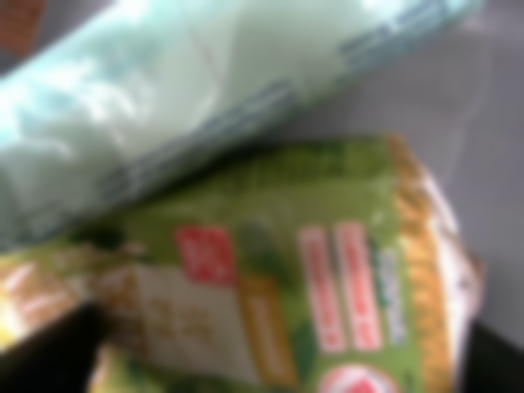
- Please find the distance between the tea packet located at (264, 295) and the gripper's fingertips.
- 0.029 m
